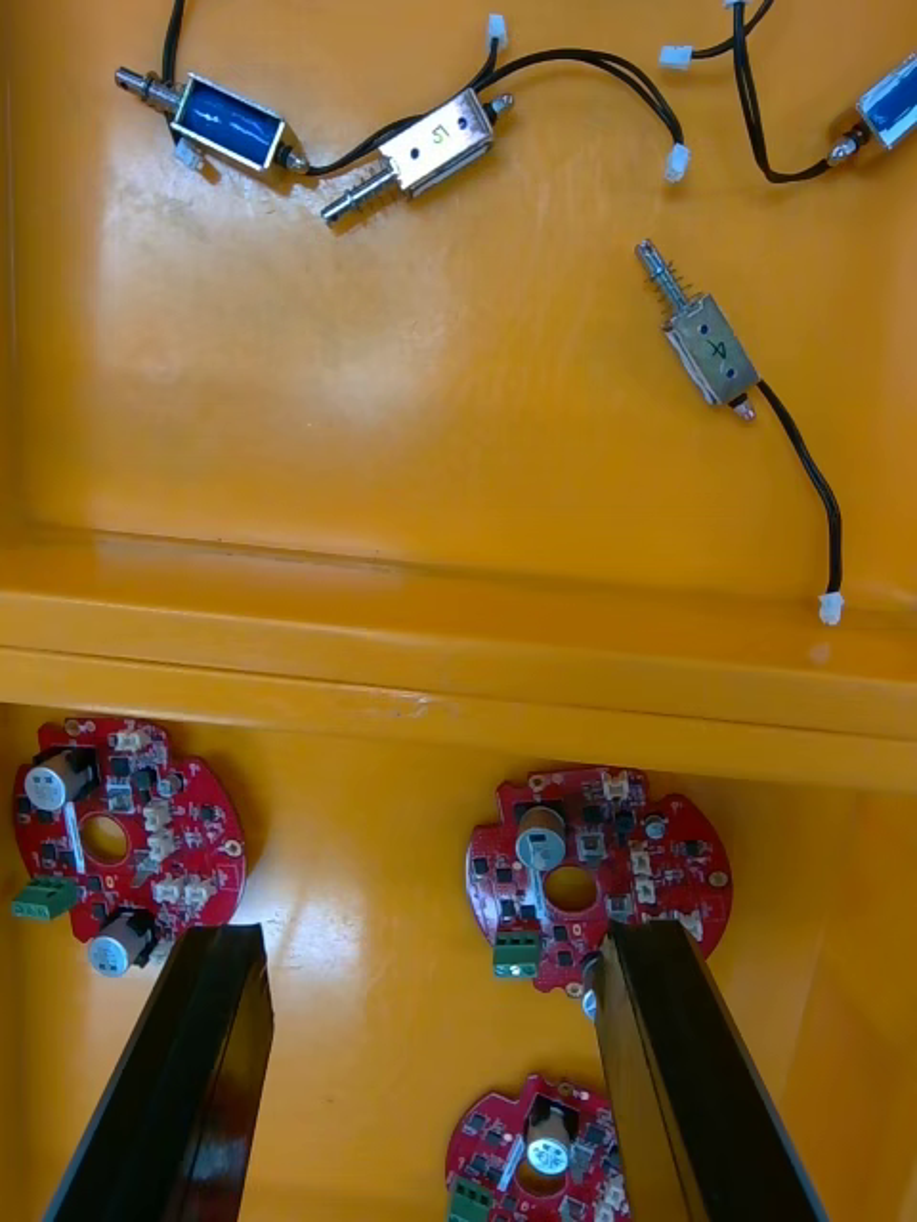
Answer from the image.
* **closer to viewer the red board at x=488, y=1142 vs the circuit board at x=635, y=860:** the circuit board
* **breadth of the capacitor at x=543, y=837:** 15 millimetres
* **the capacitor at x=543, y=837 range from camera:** 245 millimetres
